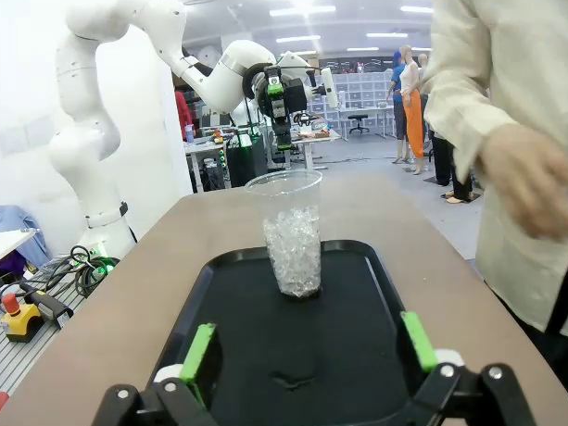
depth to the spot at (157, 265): 54.9 cm
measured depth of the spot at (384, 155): 487.6 cm
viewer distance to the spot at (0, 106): 164.2 cm
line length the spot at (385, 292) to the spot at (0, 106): 256.2 cm
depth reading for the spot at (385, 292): 37.8 cm
